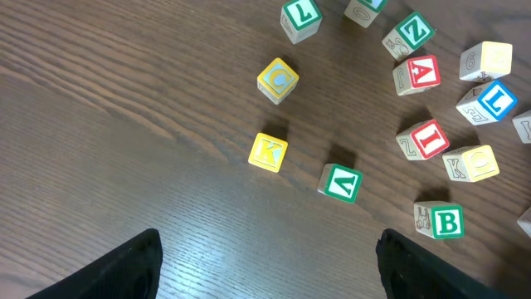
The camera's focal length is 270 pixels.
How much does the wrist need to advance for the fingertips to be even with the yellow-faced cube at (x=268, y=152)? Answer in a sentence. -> The along-axis distance from the fingertips to the yellow-faced cube at (x=268, y=152) works out to 6.0 in.
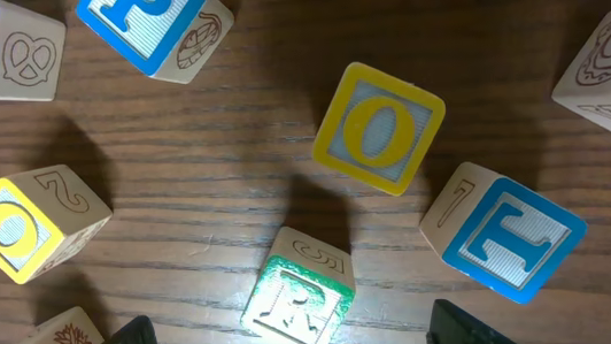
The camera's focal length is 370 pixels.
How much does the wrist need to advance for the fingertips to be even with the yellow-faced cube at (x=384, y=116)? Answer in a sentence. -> The along-axis distance from the fingertips to the yellow-faced cube at (x=384, y=116) works out to 1.3 in.
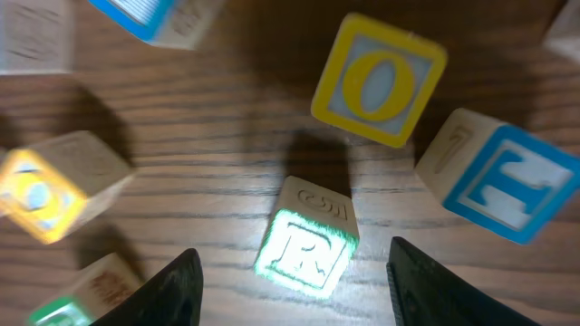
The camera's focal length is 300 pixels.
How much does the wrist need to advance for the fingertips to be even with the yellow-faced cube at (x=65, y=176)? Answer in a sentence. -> The along-axis distance from the fingertips to the yellow-faced cube at (x=65, y=176) works out to 0.9 in.
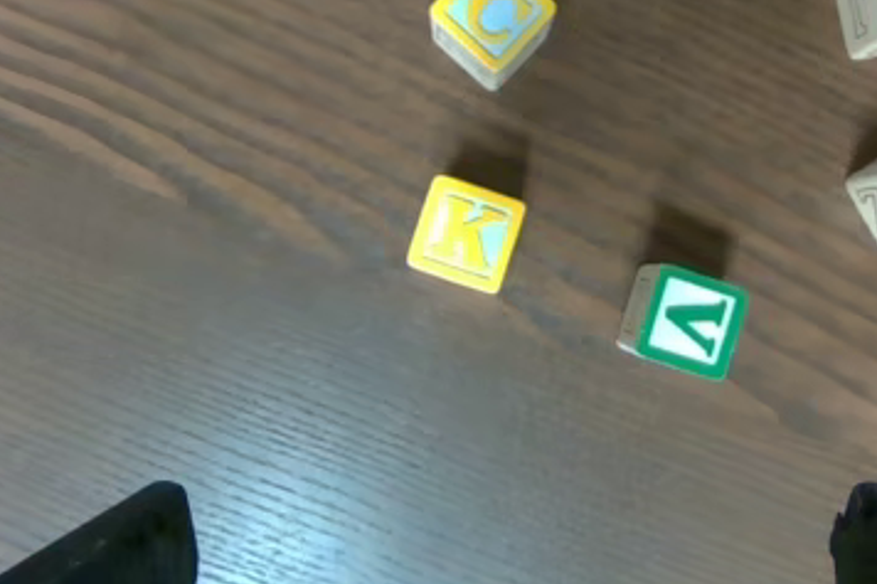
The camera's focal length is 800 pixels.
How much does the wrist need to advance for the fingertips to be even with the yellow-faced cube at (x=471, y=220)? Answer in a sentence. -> The along-axis distance from the fingertips to the yellow-faced cube at (x=471, y=220) works out to 6.1 in.
